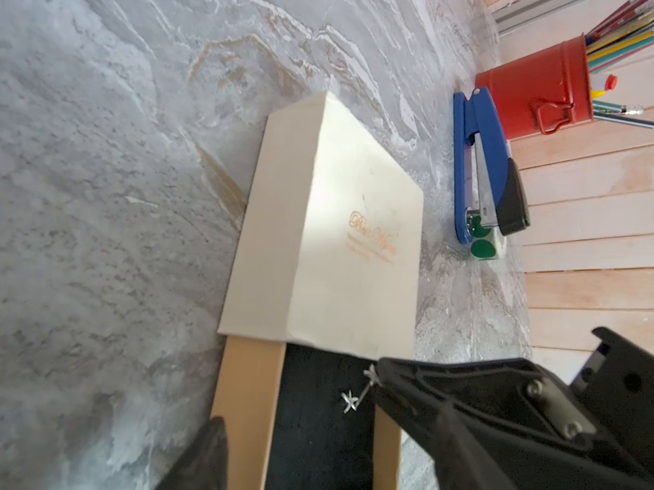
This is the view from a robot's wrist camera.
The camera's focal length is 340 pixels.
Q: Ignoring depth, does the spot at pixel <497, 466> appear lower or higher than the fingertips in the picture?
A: The spot at pixel <497, 466> is lower in the picture.
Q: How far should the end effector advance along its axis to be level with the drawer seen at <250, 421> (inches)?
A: Approximately 0.4 in.
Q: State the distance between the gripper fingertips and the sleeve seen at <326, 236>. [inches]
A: Around 2.3 in, I'd say.
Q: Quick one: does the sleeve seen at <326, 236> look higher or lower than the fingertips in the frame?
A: The sleeve seen at <326, 236> is higher in the frame.
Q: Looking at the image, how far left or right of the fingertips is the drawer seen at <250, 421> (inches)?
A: 1.0 in to the left or so.
